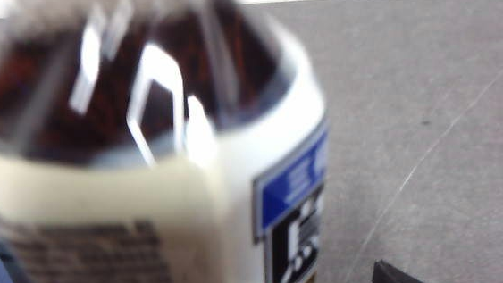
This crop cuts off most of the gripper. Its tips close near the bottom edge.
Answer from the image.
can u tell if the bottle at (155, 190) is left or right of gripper left
